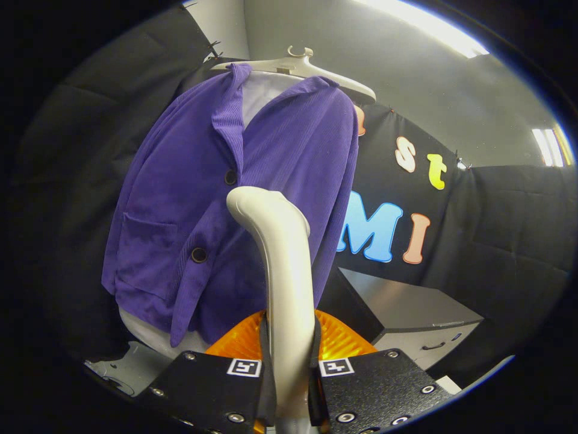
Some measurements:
From this vantage point, how far off is pixel column 230, row 284?
Answer: ~9.7 inches
Which sits in front relative to the camera, pixel column 172, row 149 or pixel column 346, row 295?
Answer: Pixel column 172, row 149
Of pixel column 174, row 163 and pixel column 406, row 111, which has the smaller depth?
Answer: Pixel column 174, row 163
How far does pixel column 295, row 120 lie from the point of view of this shot?
Answer: ~10.5 inches
the camera and pixel column 274, row 108 less than 7.6 inches apart?
Answer: No
